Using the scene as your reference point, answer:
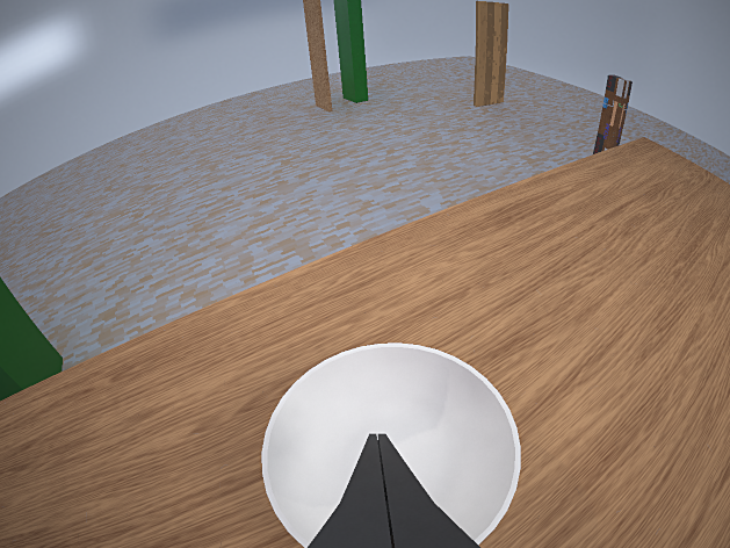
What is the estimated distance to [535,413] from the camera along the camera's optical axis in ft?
0.70

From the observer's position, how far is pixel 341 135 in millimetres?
2589

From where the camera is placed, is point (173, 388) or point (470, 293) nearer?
point (173, 388)

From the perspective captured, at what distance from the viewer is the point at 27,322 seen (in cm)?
99.2

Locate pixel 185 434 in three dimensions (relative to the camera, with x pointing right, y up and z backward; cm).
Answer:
(-12.0, -10.7, -21.7)

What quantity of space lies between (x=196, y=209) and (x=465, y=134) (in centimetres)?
185.3

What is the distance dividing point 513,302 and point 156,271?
1.67 meters

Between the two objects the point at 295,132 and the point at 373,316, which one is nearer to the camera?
the point at 373,316

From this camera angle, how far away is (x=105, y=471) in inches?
7.54

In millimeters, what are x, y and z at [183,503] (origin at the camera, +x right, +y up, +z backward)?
(-109, -138, -181)

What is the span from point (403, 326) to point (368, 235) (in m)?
1.38

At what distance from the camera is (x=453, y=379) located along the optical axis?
0.704 ft

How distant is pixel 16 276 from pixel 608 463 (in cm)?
274.4

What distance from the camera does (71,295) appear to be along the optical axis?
1.48 meters

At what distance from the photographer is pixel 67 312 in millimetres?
1387

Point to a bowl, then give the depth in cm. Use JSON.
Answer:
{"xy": [418, 418], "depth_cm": 21.8}

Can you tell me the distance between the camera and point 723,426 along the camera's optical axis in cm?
17.5

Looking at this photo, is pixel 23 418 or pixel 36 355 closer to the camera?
pixel 23 418
